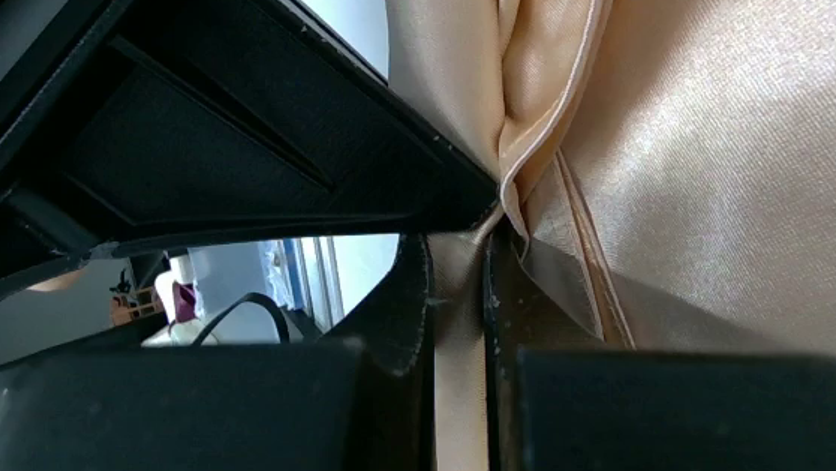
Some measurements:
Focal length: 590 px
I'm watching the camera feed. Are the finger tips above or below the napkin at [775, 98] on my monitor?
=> The finger tips appear below the napkin at [775, 98] in the photo.
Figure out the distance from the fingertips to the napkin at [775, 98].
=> 8.3 cm from the fingertips.
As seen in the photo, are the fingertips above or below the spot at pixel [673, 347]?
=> In the photo, the fingertips are above the spot at pixel [673, 347].
